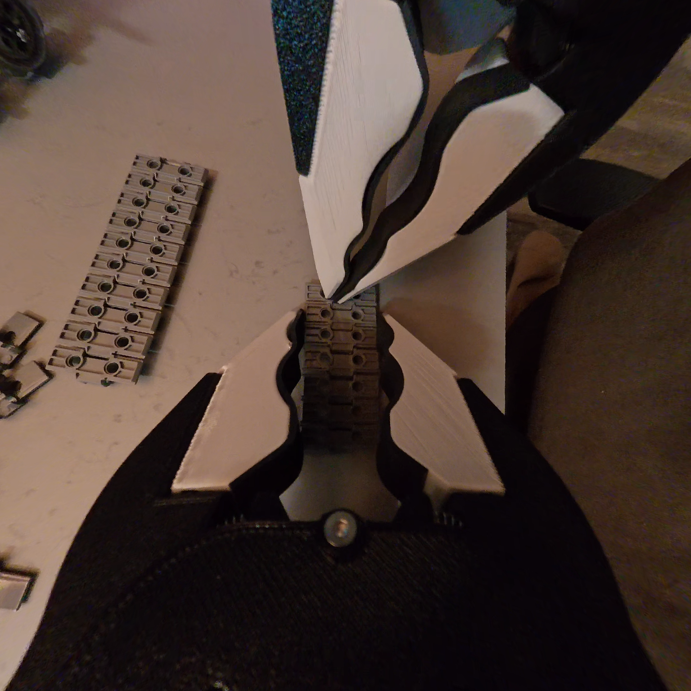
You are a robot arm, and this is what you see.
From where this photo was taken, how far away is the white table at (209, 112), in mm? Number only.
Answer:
176
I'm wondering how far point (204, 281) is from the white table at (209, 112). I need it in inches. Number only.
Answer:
4
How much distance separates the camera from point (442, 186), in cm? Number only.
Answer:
9
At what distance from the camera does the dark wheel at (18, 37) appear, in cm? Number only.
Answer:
15
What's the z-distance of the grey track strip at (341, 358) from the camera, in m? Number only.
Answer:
0.15
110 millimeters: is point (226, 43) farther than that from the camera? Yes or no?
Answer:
Yes.
